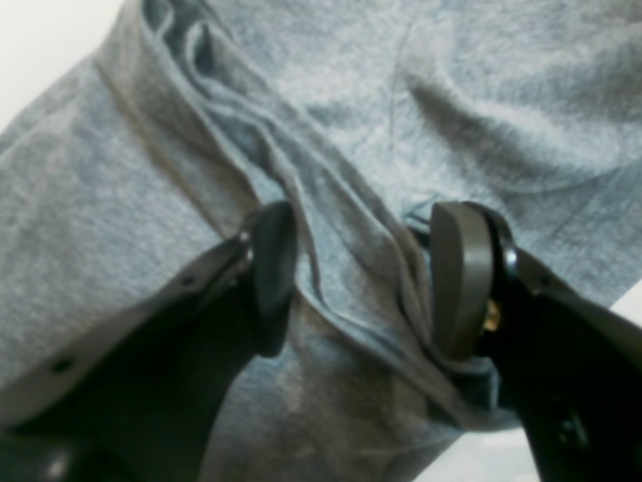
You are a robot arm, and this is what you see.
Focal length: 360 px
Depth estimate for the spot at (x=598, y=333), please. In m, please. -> 0.056 m
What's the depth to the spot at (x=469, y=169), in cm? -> 15.1 cm
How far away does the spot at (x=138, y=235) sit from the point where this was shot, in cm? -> 14.7 cm
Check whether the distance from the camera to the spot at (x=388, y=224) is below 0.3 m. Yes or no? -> Yes
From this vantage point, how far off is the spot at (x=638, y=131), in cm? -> 14.7 cm
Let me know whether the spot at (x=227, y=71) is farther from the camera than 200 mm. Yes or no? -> No
